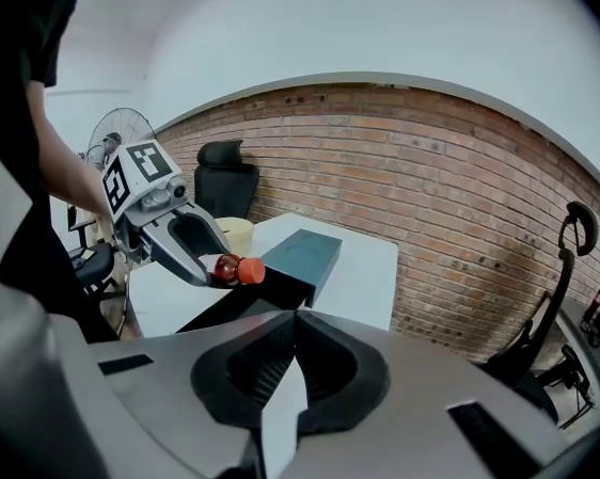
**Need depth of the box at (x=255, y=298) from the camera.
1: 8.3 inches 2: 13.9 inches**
2: 13.9 inches

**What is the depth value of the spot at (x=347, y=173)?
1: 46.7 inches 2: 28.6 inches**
2: 28.6 inches

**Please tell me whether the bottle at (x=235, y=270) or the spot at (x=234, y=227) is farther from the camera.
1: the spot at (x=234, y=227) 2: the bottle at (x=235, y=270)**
1: the spot at (x=234, y=227)

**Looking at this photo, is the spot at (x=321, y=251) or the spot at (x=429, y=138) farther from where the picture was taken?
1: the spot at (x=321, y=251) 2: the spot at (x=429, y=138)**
2: the spot at (x=429, y=138)

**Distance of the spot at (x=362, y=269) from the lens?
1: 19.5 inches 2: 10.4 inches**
1: 19.5 inches

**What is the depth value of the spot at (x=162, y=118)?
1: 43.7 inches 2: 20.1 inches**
1: 43.7 inches

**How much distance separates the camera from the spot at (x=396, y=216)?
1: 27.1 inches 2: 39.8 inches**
1: 27.1 inches

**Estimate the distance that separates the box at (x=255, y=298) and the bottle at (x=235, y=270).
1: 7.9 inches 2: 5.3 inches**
1: 7.9 inches

